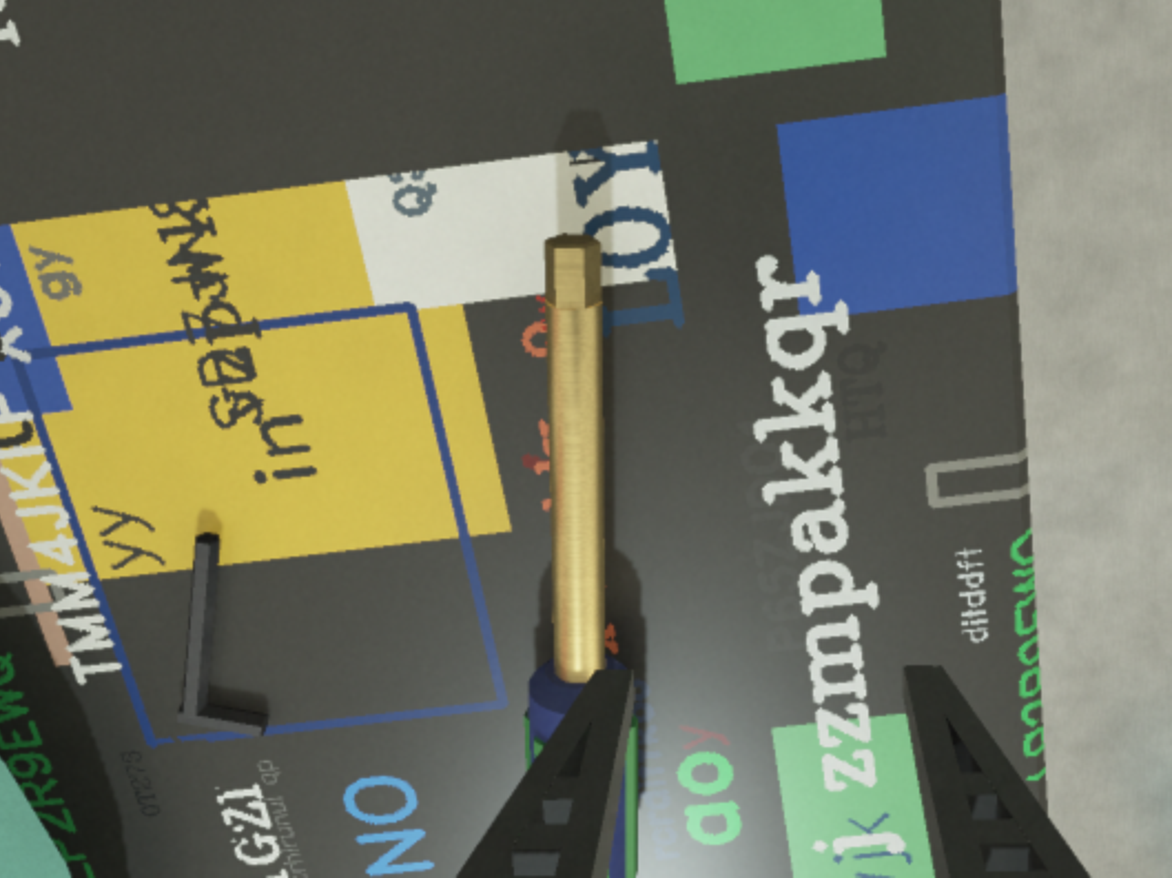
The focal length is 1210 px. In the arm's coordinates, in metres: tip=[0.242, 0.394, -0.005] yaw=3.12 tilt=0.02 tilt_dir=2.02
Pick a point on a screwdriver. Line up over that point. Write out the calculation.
Screwdriver: pixel (579, 515)
Spot straight below the gripper: (761, 455)
Gap right in the picture ≈ -0.030 m
Gap up in the picture ≈ -0.004 m
Picture right, in the arm's axes = (cos(yaw), sin(yaw)) = (cos(3.12), sin(3.12)) = (-1.000, 0.022)
Picture up, in the arm's axes = (-sin(yaw), cos(yaw)) = (-0.022, -1.000)
Move = gap right · picture right + gap up · picture up = -0.030 · (-1.000, 0.022) + (-0.004) · (-0.022, -1.000) = (0.030, 0.003) m
Goal = tip + move = (0.242, 0.394) + (0.030, 0.003) = (0.272, 0.397) m
Length of the move = √(0.030² + 0.003²) = 0.030 m
Lined up already (within 0.02 m)? 0.030 ≥ 0.02, so no
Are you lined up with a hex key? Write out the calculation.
Hex key: pixel (202, 646)
Spot straight below the gripper: (761, 455)
Gap right in the picture ≈ -0.100 m
Gap up in the picture ≈ -0.033 m
Picture right, in the arm's axes = (cos(yaw), sin(yaw)) = (cos(3.12), sin(3.12)) = (-1.000, 0.022)
Picture up, in the arm's axes = (-sin(yaw), cos(yaw)) = (-0.022, -1.000)
Move = gap right · picture right + gap up · picture up = -0.100 · (-1.000, 0.022) + (-0.033) · (-0.022, -1.000) = (0.101, 0.031) m
Goal = tip + move = (0.242, 0.394) + (0.101, 0.031) = (0.343, 0.425) m
Length of the move = √(0.101² + 0.031²) = 0.106 m
Lined up (within 0.02 m)? 0.106 ≥ 0.02, so no
